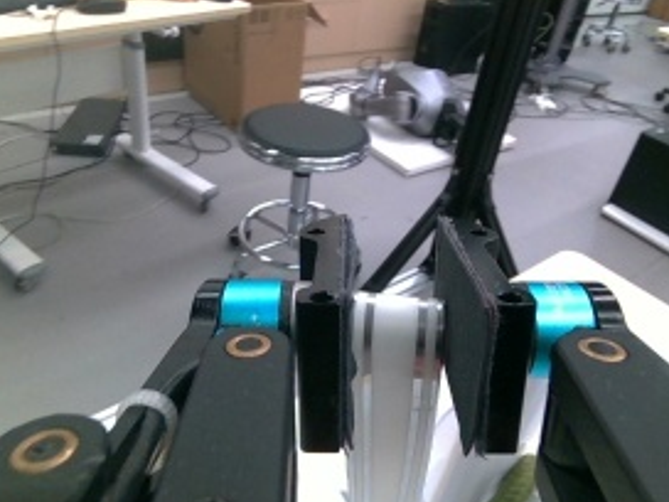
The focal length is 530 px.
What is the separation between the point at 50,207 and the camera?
5.374ft

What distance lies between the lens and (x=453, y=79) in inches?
119.04

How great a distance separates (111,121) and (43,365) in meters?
1.141

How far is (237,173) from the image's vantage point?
194.4 cm

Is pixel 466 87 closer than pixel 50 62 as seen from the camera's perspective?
No

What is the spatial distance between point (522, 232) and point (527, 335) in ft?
6.196

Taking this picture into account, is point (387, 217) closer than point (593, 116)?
Yes

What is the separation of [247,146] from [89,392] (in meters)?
0.630

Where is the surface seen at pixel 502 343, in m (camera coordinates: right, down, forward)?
(0.024, 0.013, 0.077)

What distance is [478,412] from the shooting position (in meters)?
0.082

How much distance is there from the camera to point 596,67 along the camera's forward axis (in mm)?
3733

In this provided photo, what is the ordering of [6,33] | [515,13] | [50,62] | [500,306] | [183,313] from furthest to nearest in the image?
1. [50,62]
2. [183,313]
3. [515,13]
4. [6,33]
5. [500,306]

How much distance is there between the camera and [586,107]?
3031mm

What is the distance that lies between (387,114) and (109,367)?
5.045ft

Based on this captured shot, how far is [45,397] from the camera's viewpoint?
1123 millimetres

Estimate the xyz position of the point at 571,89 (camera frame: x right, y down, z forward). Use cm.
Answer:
(147.5, -100.2, 324.8)

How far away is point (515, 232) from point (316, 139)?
0.945 m

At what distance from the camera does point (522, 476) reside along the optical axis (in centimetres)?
15.3

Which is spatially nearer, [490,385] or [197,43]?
[490,385]

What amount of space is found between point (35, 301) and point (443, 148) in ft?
5.253

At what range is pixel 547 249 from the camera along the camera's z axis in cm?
178.9

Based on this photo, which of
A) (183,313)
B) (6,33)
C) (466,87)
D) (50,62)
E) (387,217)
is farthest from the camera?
(466,87)

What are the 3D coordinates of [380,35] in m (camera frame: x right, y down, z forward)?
(0.267, -1.259, 3.069)
